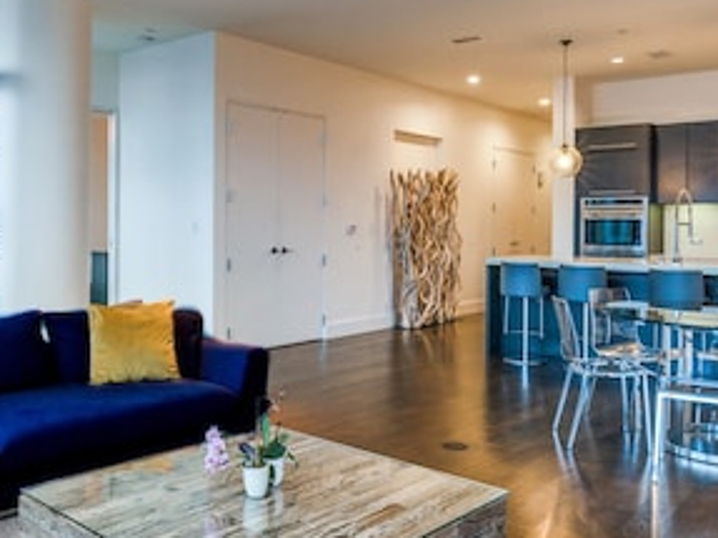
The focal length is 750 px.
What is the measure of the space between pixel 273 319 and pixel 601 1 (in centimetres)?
411

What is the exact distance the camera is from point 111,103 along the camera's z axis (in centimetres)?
782

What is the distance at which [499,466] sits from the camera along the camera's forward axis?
4.01 metres

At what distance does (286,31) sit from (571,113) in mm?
3758

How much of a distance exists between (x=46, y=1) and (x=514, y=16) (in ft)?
12.2

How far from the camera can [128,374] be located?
3870mm

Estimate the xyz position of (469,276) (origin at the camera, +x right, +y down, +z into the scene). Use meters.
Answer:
(1.44, 0.08, 10.25)

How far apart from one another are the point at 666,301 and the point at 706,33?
2945 millimetres

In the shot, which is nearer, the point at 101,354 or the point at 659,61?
the point at 101,354

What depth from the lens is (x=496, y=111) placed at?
10.8 metres

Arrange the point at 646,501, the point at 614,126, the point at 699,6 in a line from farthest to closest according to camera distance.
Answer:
1. the point at 614,126
2. the point at 699,6
3. the point at 646,501

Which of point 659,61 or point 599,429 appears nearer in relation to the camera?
point 599,429

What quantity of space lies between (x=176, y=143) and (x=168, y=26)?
1110mm

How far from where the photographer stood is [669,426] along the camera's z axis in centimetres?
492

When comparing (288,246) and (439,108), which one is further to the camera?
(439,108)

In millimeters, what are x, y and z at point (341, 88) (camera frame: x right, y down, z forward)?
(-213, -1985, 8162)

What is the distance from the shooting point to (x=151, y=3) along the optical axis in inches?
229

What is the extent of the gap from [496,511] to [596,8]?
185 inches

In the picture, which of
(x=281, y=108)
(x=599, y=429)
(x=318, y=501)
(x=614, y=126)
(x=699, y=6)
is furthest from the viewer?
(x=614, y=126)

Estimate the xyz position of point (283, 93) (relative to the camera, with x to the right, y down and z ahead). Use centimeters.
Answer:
(-77, -177, 743)

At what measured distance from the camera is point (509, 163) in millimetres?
11199

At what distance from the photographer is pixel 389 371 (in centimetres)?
647

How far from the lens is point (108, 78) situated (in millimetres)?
7831
